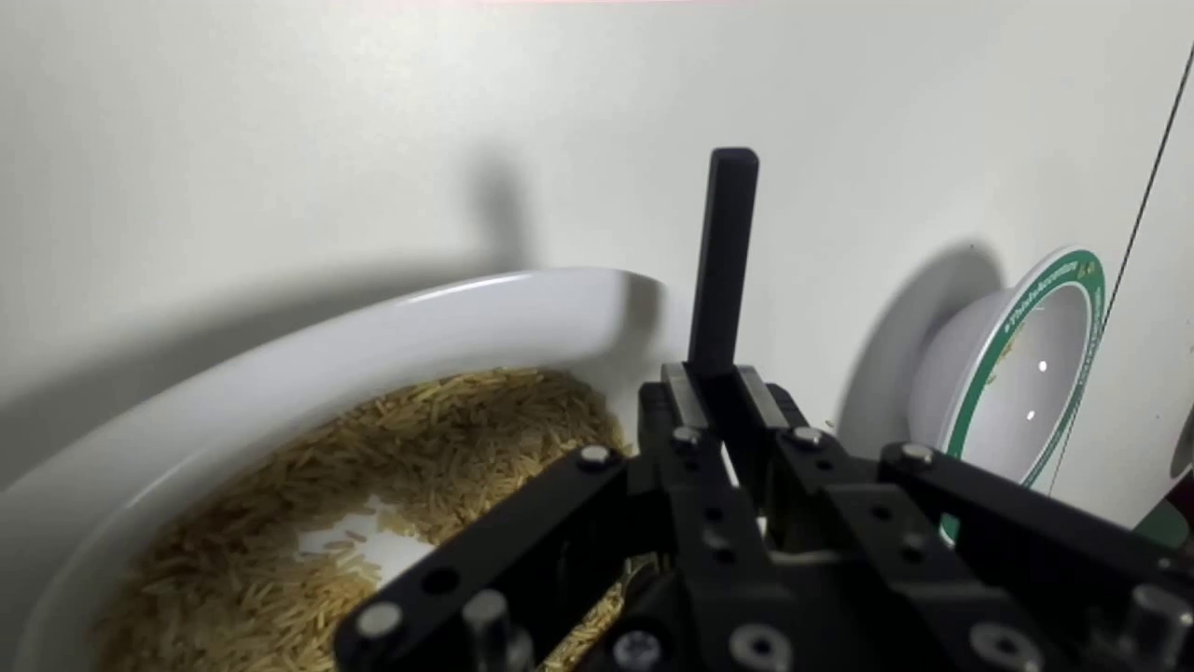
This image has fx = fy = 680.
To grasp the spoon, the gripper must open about 1cm.
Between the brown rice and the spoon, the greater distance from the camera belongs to the brown rice.
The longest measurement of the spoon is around 5cm.
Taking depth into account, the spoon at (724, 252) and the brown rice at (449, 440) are 9cm apart.
